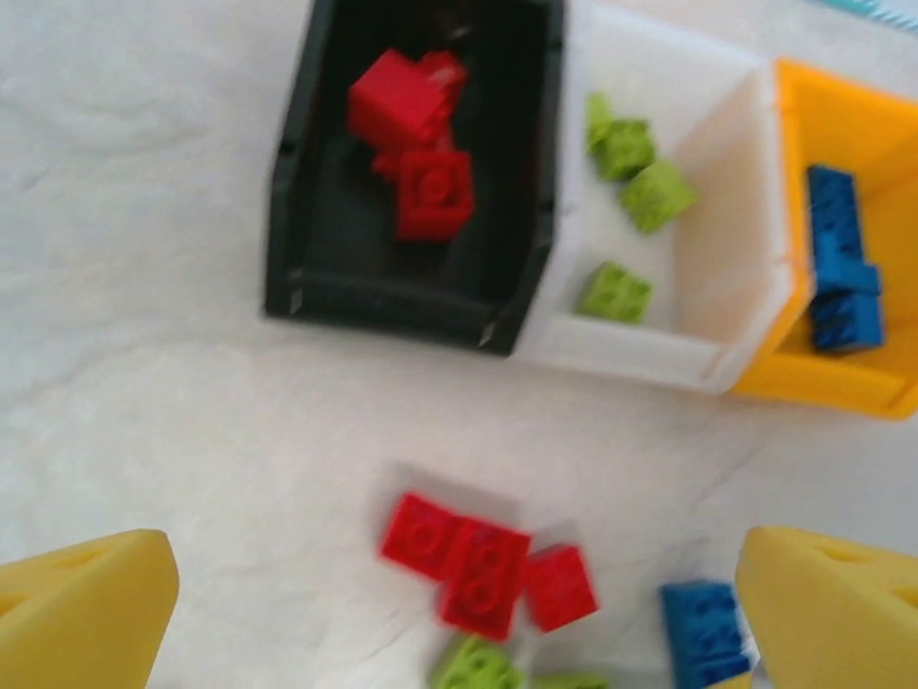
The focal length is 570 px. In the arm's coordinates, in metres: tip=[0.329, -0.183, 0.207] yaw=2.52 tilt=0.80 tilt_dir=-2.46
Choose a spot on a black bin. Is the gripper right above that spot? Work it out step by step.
Black bin: at (294, 187)
Where the gripper would land: (346, 538)
Offset right in the image ≈ -0.036 m
Offset up in the image ≈ 0.139 m
Image right, in the arm's axes = (cos(yaw), sin(yaw)) = (cos(2.52), sin(2.52)) = (-0.813, 0.582)
Image up, in the arm's axes = (-sin(yaw), cos(yaw)) = (-0.582, -0.813)
Move = offset right × image right + offset up × image up = -0.036 × (-0.813, 0.582) + 0.139 × (-0.582, -0.813) = (-0.052, -0.134) m
Target = tip + move = (0.329, -0.183) + (-0.052, -0.134) = (0.277, -0.317) m
Length of the move = √((-0.052)² + (-0.134)²) = 0.144 m
Lined up (within 0.02 m)? 0.144 ≥ 0.02, so no
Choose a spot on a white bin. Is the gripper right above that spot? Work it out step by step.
White bin: at (717, 201)
Where the gripper would land: (346, 538)
Offset right in the image ≈ 0.194 m
Offset up in the image ≈ 0.181 m
Image right, in the arm's axes = (cos(yaw), sin(yaw)) = (cos(2.52), sin(2.52)) = (-0.813, 0.582)
Image up, in the arm's axes = (-sin(yaw), cos(yaw)) = (-0.582, -0.813)
Move = offset right × image right + offset up × image up = 0.194 × (-0.813, 0.582) + 0.181 × (-0.582, -0.813) = (-0.263, -0.034) m
Target = tip + move = (0.329, -0.183) + (-0.263, -0.034) = (0.066, -0.217) m
Length of the move = √((-0.263)² + (-0.034)²) = 0.265 m
Lined up (within 0.02 m)? 0.265 ≥ 0.02, so no
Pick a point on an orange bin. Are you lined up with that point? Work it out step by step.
Orange bin: at (825, 395)
Where the gripper would land: (346, 538)
Offset right in the image ≈ 0.253 m
Offset up in the image ≈ 0.073 m
Image right, in the arm's axes = (cos(yaw), sin(yaw)) = (cos(2.52), sin(2.52)) = (-0.813, 0.582)
Image up, in the arm's axes = (-sin(yaw), cos(yaw)) = (-0.582, -0.813)
Move = offset right × image right + offset up × image up = 0.253 × (-0.813, 0.582) + 0.073 × (-0.582, -0.813) = (-0.248, 0.088) m
Target = tip + move = (0.329, -0.183) + (-0.248, 0.088) = (0.081, -0.095) m
Length of the move = √((-0.248)² + 0.088²) = 0.263 m
Lined up (within 0.02 m)? 0.263 ≥ 0.02, so no
